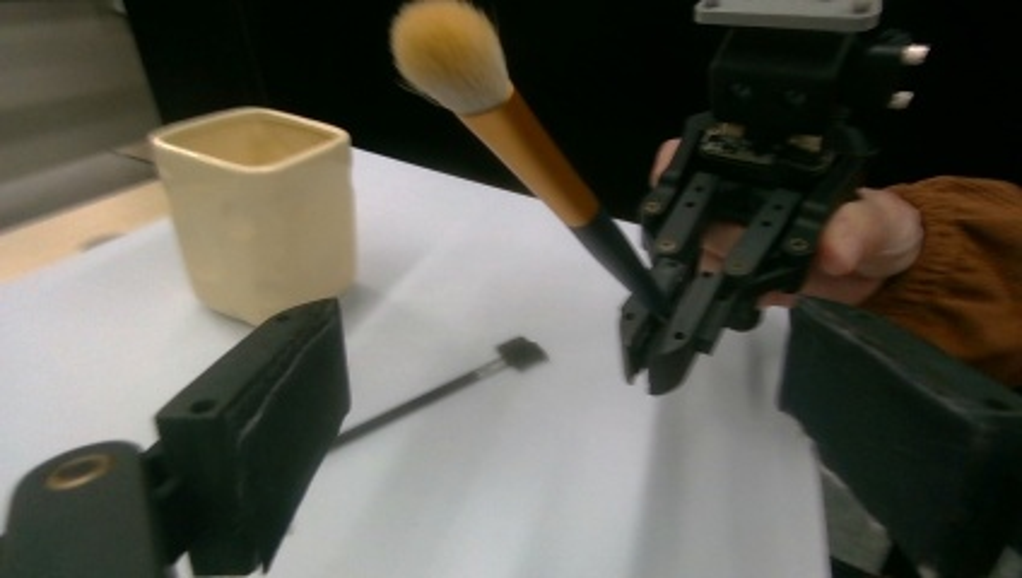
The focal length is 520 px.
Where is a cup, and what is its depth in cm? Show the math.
Position in the image: (247, 258)
Endpoints: (177, 234), (351, 186)
Apparent size = sqrt((351 - 177)^2 + (234 - 186)^2) = 180 px
Physical size: about 10.0 cm
Depth = focal length * physical size / apparent size = 520 * 10.0 / 180 = 28.9 cm
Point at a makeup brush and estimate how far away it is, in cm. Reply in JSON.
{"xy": [444, 42], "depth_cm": 5.5}
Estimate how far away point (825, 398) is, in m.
0.079
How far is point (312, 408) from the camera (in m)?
0.080
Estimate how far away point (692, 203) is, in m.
0.205
